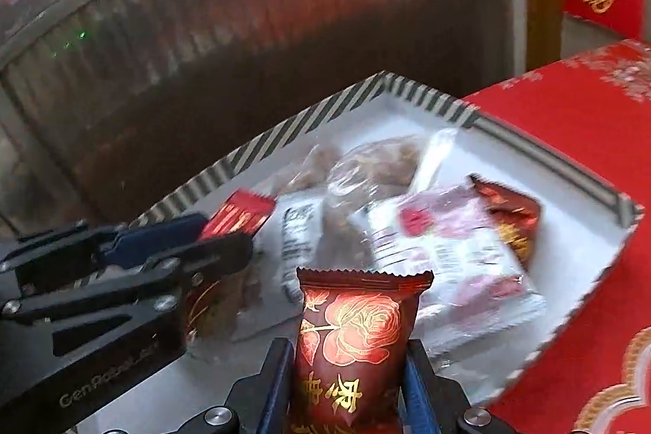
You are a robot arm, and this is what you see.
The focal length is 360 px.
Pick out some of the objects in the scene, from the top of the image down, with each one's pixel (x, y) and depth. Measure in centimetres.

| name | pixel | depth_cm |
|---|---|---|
| clear plastic snack packet | [312, 171] | 21.8 |
| clear plastic snack packet | [369, 172] | 19.1 |
| dark brown wrapper | [516, 215] | 16.1 |
| clear plastic snack packet | [291, 238] | 18.7 |
| clear plastic snack packet | [480, 288] | 13.1 |

